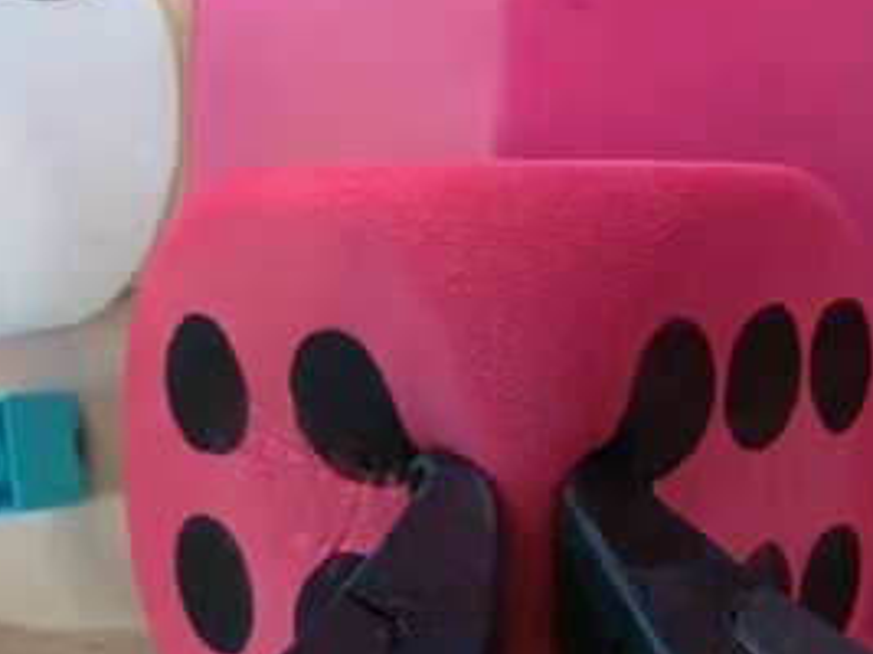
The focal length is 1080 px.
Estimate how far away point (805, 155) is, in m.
0.171
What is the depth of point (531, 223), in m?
0.104
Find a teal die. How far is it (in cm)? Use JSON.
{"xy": [21, 446], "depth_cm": 28.4}
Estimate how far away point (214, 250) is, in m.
0.125
